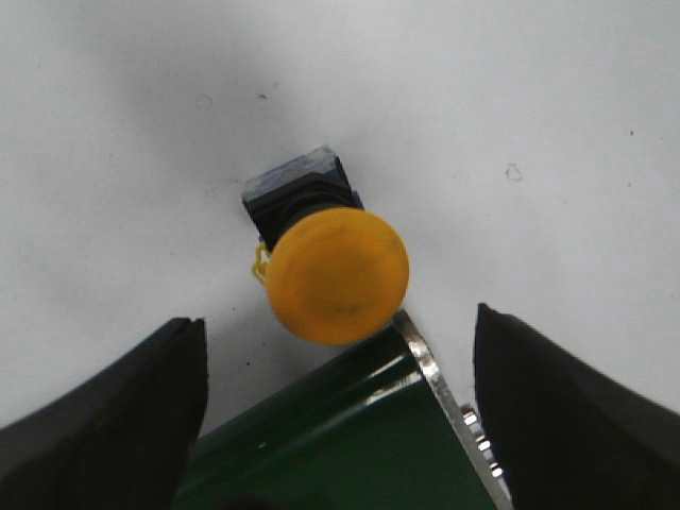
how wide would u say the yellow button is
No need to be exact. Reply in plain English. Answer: Side to side, the width of the yellow button is about 4 centimeters.
